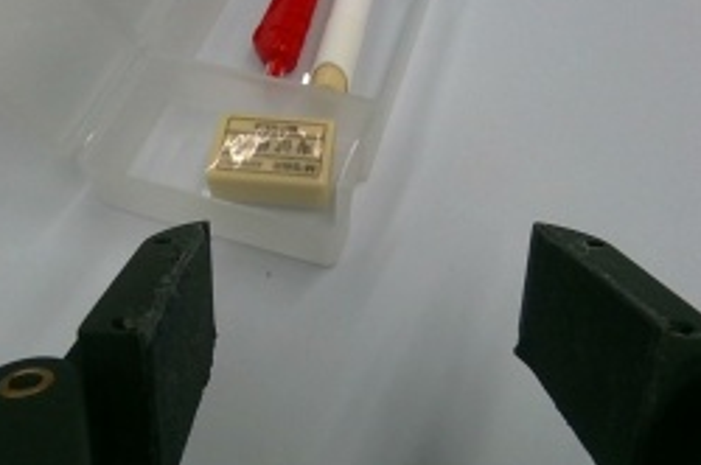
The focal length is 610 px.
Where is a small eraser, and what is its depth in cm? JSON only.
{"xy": [270, 166], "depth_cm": 15.9}
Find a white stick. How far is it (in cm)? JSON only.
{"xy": [340, 49], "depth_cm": 18.2}
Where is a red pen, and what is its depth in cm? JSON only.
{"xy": [281, 32], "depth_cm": 19.0}
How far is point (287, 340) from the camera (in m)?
0.149
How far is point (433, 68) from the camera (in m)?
0.192
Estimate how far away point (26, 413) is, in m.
0.060
